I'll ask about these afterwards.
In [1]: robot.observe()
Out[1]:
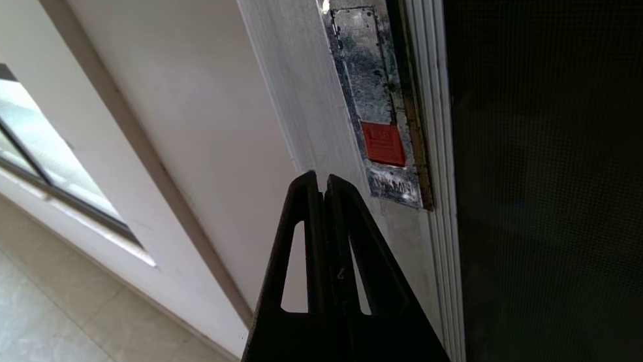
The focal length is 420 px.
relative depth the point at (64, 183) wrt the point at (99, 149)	76.0 centimetres
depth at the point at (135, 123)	82.0 centimetres
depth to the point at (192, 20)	51.4 centimetres
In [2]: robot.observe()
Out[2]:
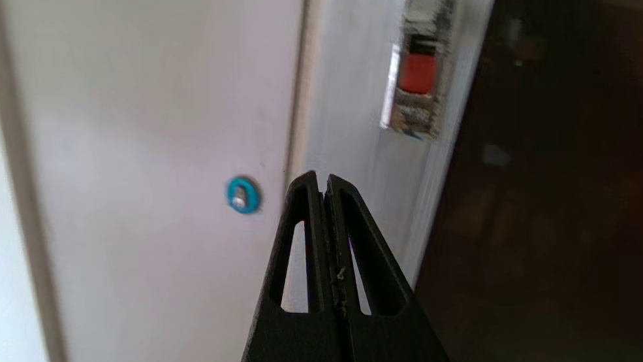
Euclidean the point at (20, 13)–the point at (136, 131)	27.1 centimetres
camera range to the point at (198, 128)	53.2 centimetres
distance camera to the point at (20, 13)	61.2 centimetres
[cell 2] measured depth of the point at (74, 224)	71.0 centimetres
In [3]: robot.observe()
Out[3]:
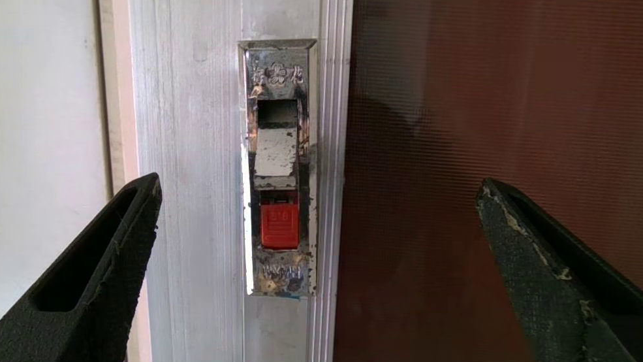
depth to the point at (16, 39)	34.1 centimetres
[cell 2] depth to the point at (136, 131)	58.0 centimetres
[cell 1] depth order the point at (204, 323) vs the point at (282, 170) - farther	the point at (204, 323)
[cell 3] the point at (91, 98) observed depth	35.2 centimetres
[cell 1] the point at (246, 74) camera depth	52.1 centimetres
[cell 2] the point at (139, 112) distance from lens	56.7 centimetres
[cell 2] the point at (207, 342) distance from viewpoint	64.6 centimetres
